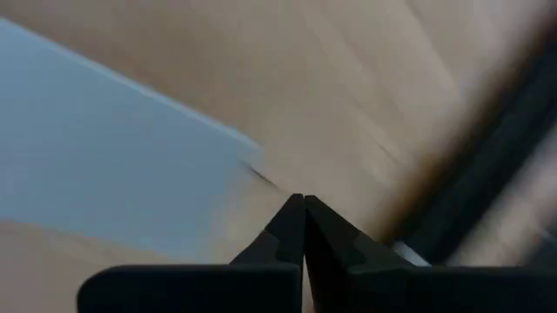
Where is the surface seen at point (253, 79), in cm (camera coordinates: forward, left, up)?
(14.6, 1.4, 4.0)

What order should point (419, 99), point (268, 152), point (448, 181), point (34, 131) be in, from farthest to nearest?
point (448, 181), point (419, 99), point (268, 152), point (34, 131)

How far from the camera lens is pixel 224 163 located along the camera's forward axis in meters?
0.151

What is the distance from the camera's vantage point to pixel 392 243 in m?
0.213

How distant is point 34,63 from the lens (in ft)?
0.371

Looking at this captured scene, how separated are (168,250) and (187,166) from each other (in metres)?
0.051

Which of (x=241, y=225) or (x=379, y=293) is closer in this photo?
(x=379, y=293)

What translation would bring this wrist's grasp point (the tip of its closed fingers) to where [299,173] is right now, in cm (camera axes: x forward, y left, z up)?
(6.5, -0.1, 0.8)

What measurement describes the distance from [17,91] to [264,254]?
126 millimetres

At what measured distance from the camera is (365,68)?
0.167 metres

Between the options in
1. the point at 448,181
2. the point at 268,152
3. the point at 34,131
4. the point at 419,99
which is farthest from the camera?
the point at 448,181

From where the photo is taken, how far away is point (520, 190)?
256mm

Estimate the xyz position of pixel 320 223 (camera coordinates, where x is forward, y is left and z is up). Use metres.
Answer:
(0.079, -0.011, -0.019)

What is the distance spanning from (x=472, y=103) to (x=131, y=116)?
22.5 cm

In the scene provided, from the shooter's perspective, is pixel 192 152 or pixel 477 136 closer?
pixel 192 152

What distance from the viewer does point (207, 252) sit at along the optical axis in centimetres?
16.9

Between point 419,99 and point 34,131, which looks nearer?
point 34,131

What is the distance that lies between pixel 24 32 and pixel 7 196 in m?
0.071

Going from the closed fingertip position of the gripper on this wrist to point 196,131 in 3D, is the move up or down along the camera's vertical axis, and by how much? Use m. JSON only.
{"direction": "up", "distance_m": 0.031}

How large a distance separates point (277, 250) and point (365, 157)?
0.140 metres

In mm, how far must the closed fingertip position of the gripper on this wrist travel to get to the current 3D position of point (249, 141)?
61

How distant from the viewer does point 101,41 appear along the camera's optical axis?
119mm

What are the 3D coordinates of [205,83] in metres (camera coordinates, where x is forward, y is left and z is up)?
(0.139, 0.037, 0.036)

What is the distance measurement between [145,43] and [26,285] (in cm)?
13.3

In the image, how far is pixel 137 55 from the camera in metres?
0.125

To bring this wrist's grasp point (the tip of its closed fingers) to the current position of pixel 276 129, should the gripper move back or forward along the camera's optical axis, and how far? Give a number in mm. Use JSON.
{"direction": "forward", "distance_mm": 50}

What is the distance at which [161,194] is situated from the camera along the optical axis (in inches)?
5.67
